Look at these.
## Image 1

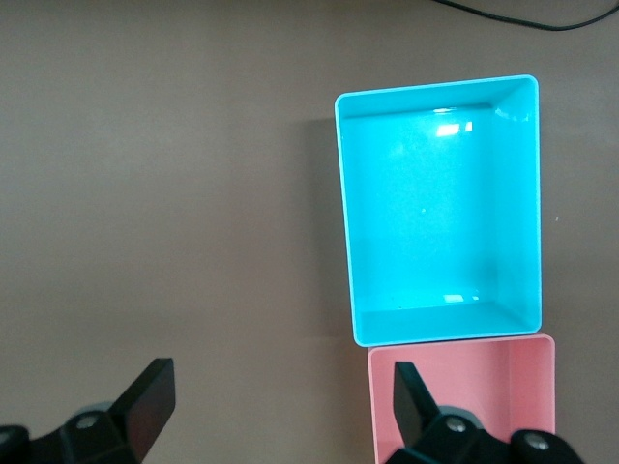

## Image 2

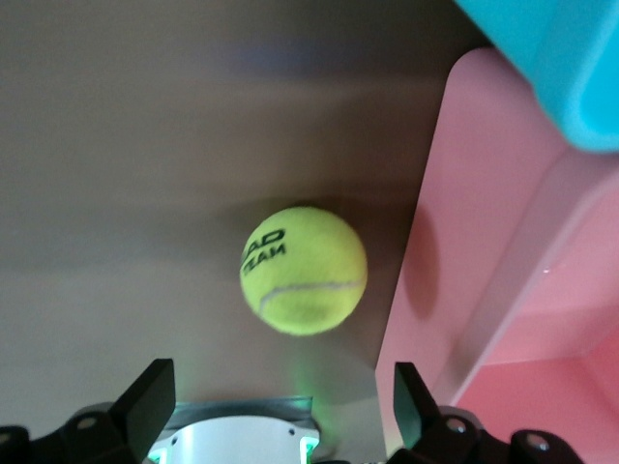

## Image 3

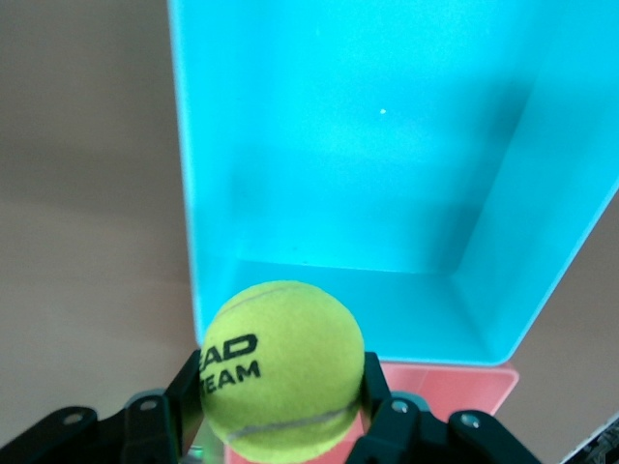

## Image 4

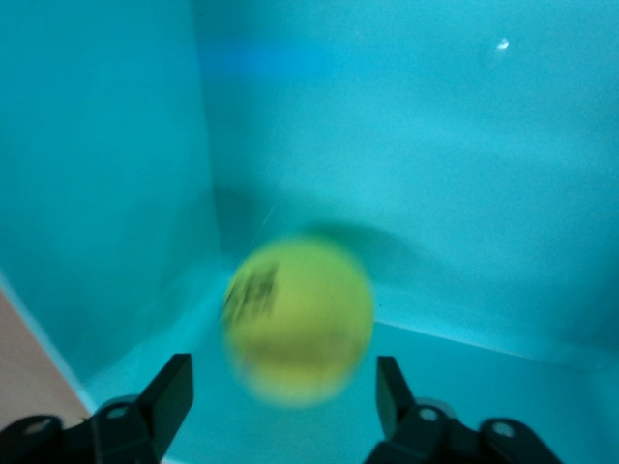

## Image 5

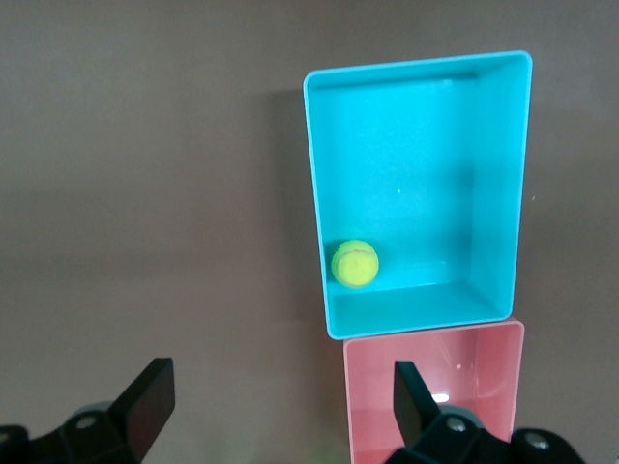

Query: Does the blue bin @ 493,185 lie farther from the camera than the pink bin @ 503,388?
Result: Nope.
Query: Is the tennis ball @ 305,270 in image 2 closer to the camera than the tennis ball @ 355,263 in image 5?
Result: Yep.
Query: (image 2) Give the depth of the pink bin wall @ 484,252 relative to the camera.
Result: 5.2in.
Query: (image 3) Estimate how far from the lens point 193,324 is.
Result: 15.9in.
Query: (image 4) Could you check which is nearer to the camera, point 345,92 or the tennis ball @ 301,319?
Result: Point 345,92.
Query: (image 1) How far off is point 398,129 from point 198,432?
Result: 22.9in.
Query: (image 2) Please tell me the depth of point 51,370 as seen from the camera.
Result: 11.3in.
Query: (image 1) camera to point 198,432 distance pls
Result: 24.4in.
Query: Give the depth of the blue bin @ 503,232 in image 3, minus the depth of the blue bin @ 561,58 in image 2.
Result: 9.3in.
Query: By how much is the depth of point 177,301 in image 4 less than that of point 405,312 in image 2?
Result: 2.0in.
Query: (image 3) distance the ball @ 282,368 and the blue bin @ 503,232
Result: 10.0in.
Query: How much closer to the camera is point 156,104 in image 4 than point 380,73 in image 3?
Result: 5.0in.
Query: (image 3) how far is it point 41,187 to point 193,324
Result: 7.6in.
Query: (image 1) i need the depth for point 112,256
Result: 22.9in.
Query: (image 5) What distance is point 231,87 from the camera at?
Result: 18.2in.
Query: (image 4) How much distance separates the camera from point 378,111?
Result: 5.7in.
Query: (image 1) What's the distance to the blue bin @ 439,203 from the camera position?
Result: 21.7in.
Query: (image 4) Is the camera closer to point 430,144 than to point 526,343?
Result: Yep.
